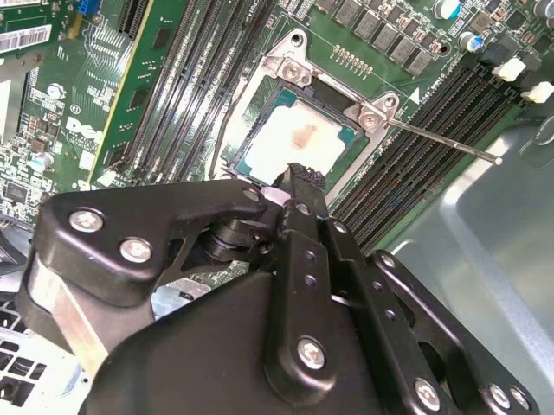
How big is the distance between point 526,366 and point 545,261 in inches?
1.69

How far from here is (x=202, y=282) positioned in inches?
9.89

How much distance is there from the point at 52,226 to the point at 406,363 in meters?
0.07

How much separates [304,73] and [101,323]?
0.14 meters

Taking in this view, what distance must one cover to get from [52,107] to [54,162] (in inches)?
1.35

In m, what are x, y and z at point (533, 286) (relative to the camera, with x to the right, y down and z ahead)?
(0.106, 0.033, 0.140)

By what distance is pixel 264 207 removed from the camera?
0.11m

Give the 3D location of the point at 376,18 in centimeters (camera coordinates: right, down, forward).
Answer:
(4.3, -8.1, 14.7)

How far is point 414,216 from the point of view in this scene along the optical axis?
212 mm

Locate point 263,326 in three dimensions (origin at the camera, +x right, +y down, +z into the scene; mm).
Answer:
(-2, 25, 71)

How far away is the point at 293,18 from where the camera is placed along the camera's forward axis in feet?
0.50

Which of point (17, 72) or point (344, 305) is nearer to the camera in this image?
point (344, 305)

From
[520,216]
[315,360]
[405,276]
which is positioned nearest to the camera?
[315,360]

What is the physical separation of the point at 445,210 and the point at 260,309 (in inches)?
6.36

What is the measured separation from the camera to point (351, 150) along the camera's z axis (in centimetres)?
18.8

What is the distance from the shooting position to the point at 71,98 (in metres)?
0.18

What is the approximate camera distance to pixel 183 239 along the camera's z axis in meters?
0.09

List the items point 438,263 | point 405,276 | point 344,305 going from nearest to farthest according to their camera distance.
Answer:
point 344,305, point 405,276, point 438,263

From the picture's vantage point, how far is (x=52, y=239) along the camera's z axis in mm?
63

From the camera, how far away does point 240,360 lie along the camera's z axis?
0.06m

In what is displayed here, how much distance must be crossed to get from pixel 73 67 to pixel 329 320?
6.79 inches

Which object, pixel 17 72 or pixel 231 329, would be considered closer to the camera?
pixel 231 329

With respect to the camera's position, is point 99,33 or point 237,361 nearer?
point 237,361
